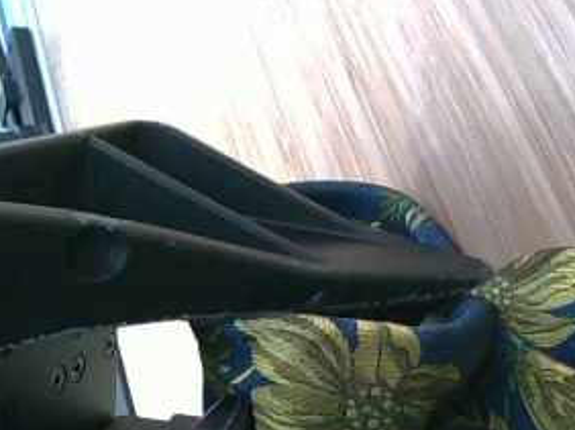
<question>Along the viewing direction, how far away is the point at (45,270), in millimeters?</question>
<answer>111 mm</answer>
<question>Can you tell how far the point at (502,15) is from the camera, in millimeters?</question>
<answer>154 mm</answer>
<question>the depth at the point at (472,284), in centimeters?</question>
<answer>15.0 cm</answer>
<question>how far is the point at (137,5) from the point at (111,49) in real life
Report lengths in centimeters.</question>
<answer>4.3 cm</answer>
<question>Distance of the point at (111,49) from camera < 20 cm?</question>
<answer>no</answer>
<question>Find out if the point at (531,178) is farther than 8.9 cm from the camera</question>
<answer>yes</answer>
